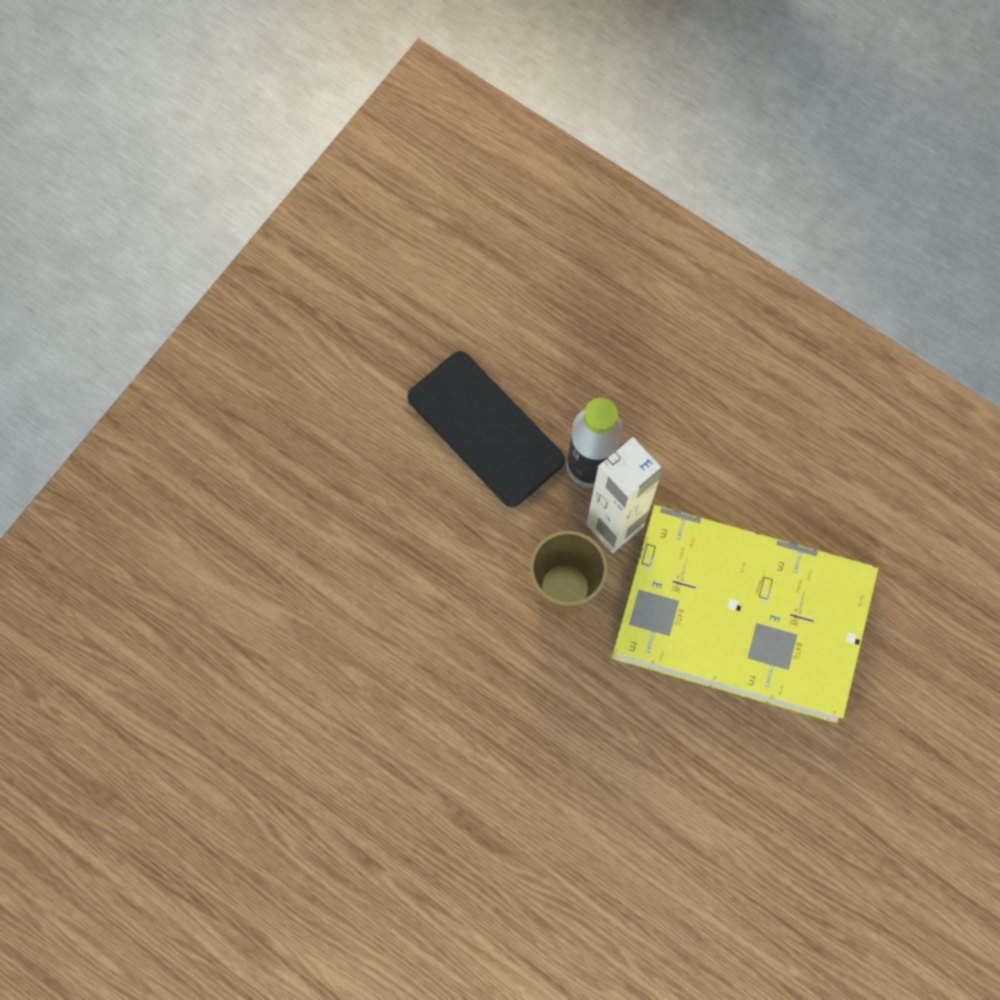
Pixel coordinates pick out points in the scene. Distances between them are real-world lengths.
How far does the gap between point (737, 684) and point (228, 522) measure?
1.683 feet

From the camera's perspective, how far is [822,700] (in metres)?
1.61

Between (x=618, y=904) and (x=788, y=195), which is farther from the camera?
(x=788, y=195)

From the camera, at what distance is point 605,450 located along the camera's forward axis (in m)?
1.60

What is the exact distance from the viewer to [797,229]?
107.29 inches

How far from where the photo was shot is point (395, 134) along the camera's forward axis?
1.81m

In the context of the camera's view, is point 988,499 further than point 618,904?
Yes

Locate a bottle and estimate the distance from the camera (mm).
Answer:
(593, 440), 1584 mm

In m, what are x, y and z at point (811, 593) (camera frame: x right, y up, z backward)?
(0.295, -0.089, -1.640)

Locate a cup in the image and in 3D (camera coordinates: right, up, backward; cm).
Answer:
[568, 570], at (6.6, -6.8, -166.9)

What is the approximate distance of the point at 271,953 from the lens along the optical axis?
5.131 feet

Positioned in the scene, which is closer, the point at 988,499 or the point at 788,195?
the point at 988,499

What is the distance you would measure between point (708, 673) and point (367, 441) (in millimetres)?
404

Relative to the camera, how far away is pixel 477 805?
160.5cm

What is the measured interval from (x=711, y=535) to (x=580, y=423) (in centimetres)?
17.9

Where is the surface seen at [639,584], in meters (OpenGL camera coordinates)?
(0.132, -0.080, -1.641)

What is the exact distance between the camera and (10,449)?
8.537ft

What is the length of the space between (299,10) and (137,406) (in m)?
1.32

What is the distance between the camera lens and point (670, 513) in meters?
1.66
